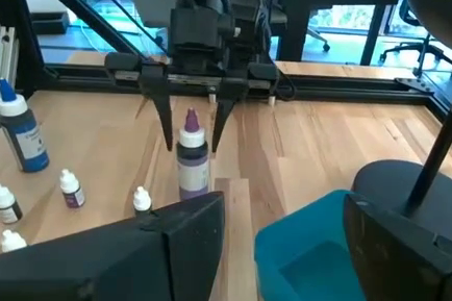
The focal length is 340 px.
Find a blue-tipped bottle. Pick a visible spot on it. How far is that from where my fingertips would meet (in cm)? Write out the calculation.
Where the fingertips would meet: pixel (289, 208), depth ≈ 10.9 cm
Blue-tipped bottle: pixel (19, 131), depth ≈ 38.2 cm
Ahead = object depth − fingertip depth = 38.2 − 10.9 = 27.3 cm
Right of the fingertips ≈ -28.0 cm
Down from the fingertips ≈ -4.0 cm
Distance = √(ahead² + right² + down²) = √(27.3² + (-28.0)² + (-4.0)²) = 39.3 cm
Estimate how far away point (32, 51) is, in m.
0.54
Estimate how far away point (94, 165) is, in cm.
43.9
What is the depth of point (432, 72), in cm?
305.7
